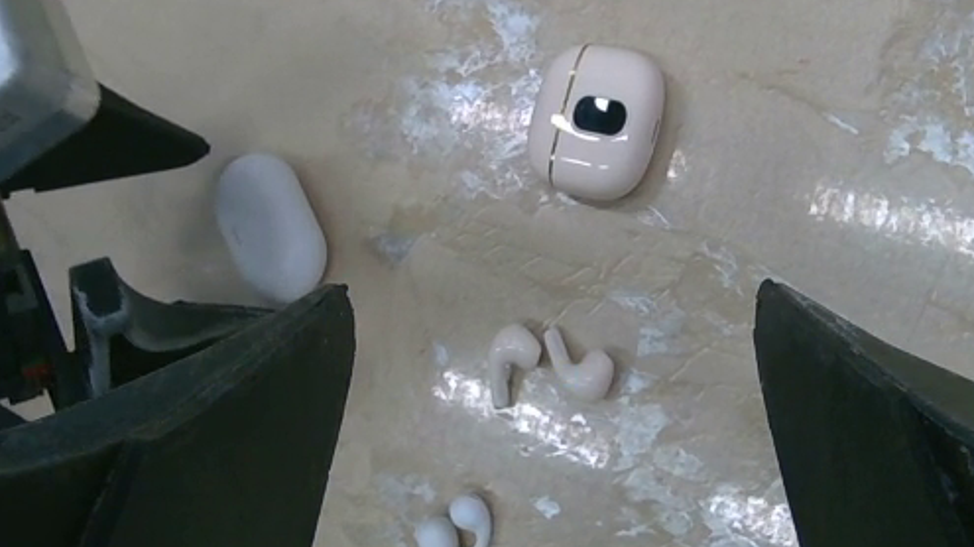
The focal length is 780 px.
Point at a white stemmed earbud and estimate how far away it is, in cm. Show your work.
Position in the image: (589, 376)
Endpoints: (550, 354), (610, 383)
Span in the image = √((610 − 550)² + (383 − 354)²) = 67 px
True span ≈ 2.3 cm
Distance from the camera = focal length × true span ÷ span in the image = 780 × 2.3 ÷ 67 = 26.8 cm
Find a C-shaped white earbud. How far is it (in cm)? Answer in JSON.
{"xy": [471, 514], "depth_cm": 27.3}
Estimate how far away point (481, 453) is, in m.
0.285
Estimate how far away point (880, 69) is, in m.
0.251
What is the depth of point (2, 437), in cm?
7.4
